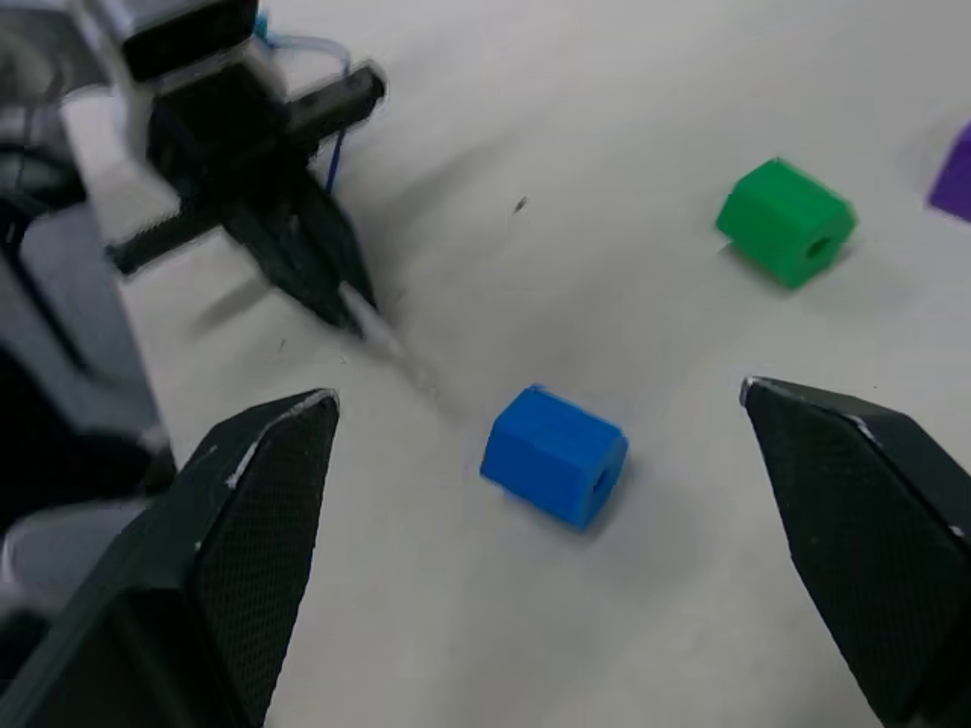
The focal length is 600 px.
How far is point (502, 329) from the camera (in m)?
0.213
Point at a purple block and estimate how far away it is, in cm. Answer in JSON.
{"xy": [952, 190], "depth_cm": 19.9}
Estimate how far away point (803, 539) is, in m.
0.085
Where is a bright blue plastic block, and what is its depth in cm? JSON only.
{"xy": [554, 454], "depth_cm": 14.9}
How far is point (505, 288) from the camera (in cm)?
22.4
